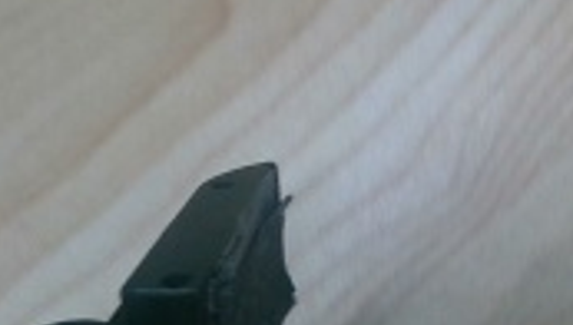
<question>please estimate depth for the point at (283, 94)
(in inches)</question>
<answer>5.7 in</answer>
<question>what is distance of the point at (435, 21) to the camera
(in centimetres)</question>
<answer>14.8 cm</answer>
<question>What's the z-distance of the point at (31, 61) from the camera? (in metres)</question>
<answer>0.163 m</answer>
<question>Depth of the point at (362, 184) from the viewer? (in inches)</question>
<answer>5.1 in</answer>
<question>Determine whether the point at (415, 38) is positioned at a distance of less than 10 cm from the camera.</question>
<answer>nope</answer>
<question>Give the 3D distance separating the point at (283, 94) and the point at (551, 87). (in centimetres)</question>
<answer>5.2 cm</answer>
